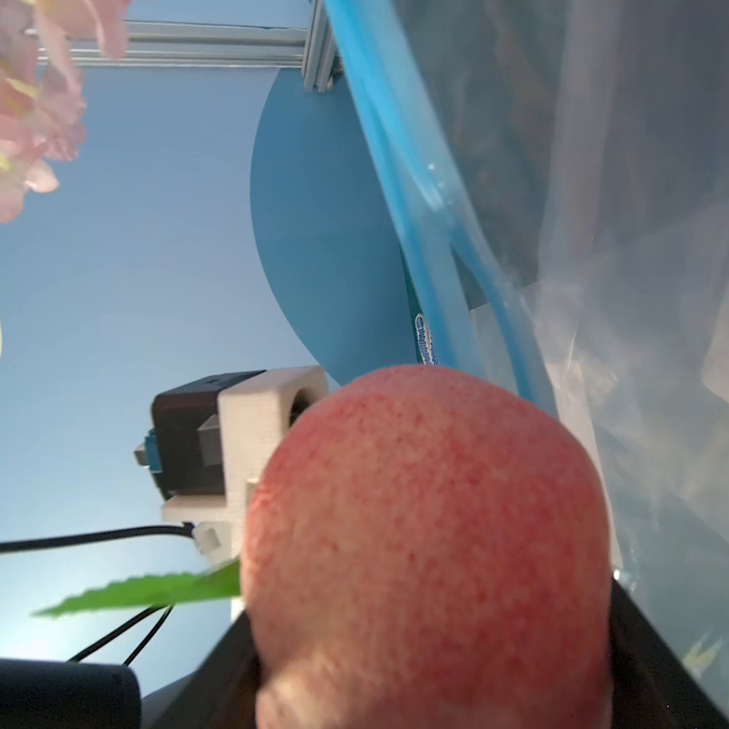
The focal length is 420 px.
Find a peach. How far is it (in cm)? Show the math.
Position in the image: (426, 549)
Edges: (242, 557), (609, 557)
Size in pixels = 609 - 242 = 367 px
Real size ~ 6.5 cm
Depth = focal length * real size / size in pixels = 420 * 6.5 / 367 = 7.4 cm
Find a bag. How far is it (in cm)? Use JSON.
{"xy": [702, 254], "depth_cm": 20.2}
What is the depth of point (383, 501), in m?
0.07
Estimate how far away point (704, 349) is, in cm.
20.9
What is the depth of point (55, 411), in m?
0.55
